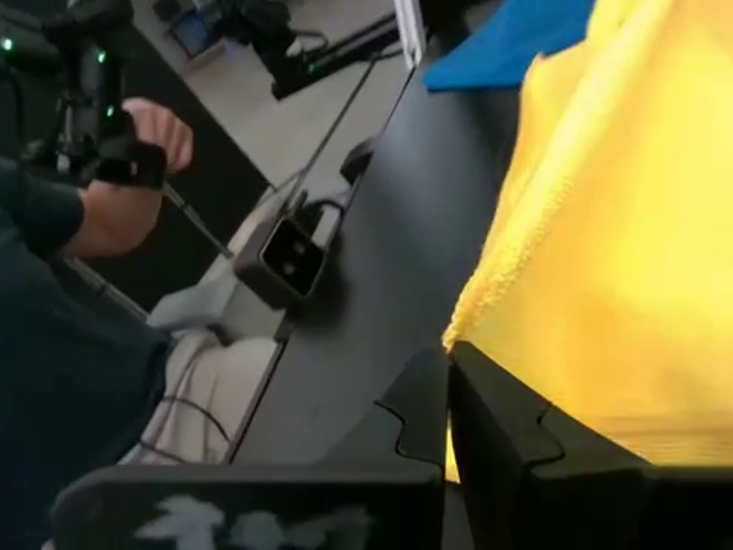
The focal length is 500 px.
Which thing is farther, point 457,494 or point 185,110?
point 185,110

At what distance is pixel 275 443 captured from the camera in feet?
0.810

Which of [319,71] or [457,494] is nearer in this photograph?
[457,494]

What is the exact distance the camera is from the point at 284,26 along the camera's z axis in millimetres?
672

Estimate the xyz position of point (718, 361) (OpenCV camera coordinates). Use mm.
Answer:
(108, 26, 144)

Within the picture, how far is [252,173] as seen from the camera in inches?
106.35

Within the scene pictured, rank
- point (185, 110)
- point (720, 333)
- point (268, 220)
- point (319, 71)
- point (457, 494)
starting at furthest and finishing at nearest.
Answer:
point (185, 110), point (319, 71), point (268, 220), point (457, 494), point (720, 333)

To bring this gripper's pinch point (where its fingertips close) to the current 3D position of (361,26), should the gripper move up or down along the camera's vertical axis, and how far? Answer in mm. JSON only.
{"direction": "up", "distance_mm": 356}

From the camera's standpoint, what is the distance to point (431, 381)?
8.2 cm

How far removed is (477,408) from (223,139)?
269.1cm

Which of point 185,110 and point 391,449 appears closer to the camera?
point 391,449

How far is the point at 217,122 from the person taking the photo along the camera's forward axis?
2.549 m

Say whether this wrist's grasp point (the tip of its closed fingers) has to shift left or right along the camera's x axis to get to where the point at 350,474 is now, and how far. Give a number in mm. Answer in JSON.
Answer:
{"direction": "left", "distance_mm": 19}

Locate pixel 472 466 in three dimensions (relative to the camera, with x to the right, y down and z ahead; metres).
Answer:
(0.018, 0.033, 0.083)

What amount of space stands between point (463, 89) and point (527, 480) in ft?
1.281

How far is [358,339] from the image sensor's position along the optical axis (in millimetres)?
266

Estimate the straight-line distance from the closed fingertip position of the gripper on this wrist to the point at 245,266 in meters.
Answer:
0.213

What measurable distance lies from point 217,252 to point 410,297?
236.2 centimetres

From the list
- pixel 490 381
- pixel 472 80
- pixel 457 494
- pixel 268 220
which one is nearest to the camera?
pixel 490 381

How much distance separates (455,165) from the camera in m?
0.329

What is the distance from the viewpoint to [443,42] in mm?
508

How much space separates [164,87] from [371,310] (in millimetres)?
2418

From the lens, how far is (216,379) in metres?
0.714

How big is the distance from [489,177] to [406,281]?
8.5 cm

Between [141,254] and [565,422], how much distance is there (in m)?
2.357

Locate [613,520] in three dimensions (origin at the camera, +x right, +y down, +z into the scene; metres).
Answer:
(0.020, 0.020, 0.038)

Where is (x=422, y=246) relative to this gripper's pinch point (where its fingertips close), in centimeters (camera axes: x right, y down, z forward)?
(1.6, -3.5, 18.1)
